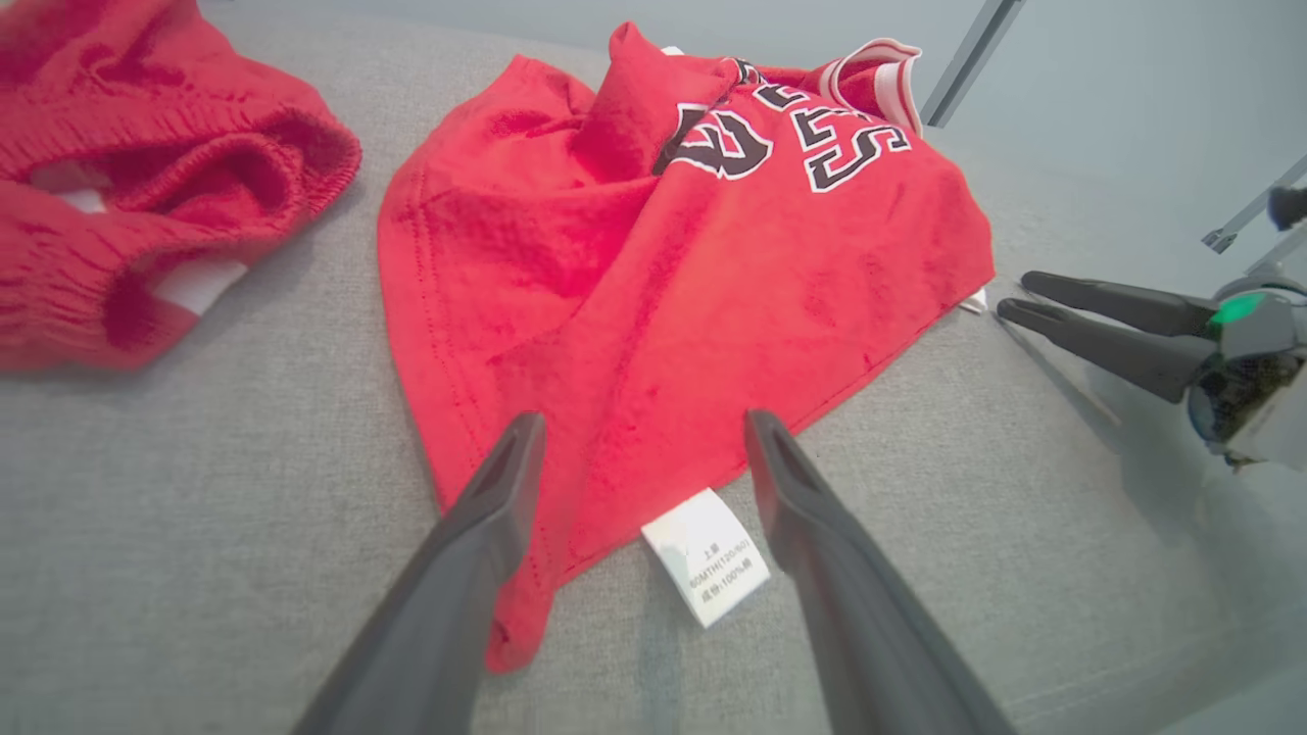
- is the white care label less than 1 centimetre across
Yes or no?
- no
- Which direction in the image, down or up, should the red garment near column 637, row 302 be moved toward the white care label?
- down
